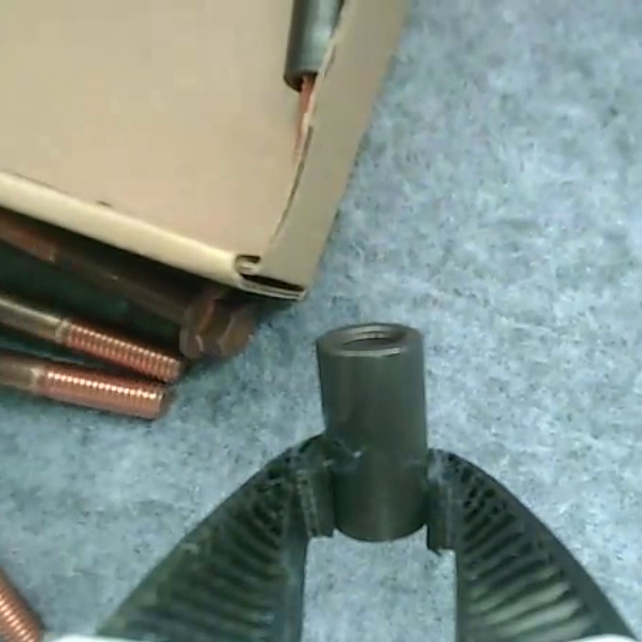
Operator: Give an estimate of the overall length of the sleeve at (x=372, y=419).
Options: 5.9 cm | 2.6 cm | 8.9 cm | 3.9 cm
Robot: 3.9 cm
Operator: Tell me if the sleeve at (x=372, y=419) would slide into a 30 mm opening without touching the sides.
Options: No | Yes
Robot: Yes
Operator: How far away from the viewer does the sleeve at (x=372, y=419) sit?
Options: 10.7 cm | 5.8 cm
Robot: 10.7 cm
